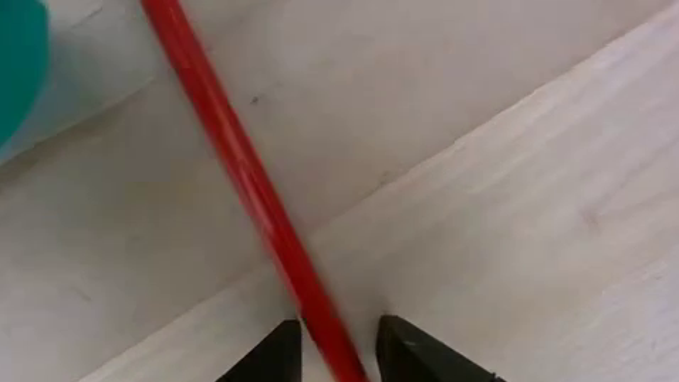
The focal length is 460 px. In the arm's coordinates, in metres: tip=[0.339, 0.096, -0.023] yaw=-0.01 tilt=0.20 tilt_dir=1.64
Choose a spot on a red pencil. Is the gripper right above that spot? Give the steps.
Red pencil: pixel (318, 315)
Going straight down, the gripper lands at: (330, 340)
Gap right in the image: about -0.004 m
Gap up in the image: about 0.010 m
Image right, in the arm's axes = (cos(yaw), sin(yaw)) = (cos(-0.01), sin(-0.01)) = (1.000, -0.010)
Image up, in the arm's axes = (-sin(yaw), cos(yaw)) = (0.010, 1.000)
Move = gap right * image right + gap up * image up = -0.004 * (1.000, -0.010) + 0.010 * (0.010, 1.000) = (-0.004, 0.010) m
Goal = tip + move = (0.339, 0.096) + (-0.004, 0.010) = (0.335, 0.106) m
Length of the move = sqrt((-0.004)^2 + 0.010^2) = 0.011 m
Lined up (within 0.02 m)? 0.011 < 0.02, so yes
